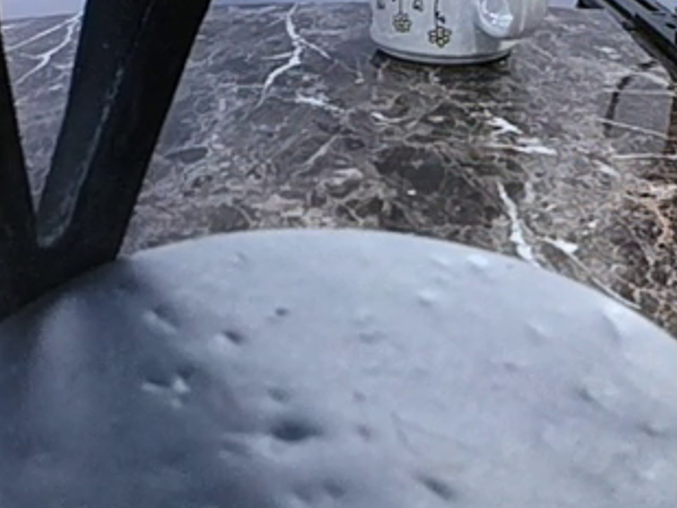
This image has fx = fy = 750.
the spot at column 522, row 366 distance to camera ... 7.7 cm
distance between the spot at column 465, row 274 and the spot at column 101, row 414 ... 4.7 cm
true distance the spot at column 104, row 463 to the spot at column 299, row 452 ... 1.7 cm
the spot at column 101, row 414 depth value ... 6.9 cm
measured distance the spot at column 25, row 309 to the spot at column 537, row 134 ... 26.4 cm
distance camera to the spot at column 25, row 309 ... 8.3 cm
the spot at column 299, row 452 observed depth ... 6.6 cm
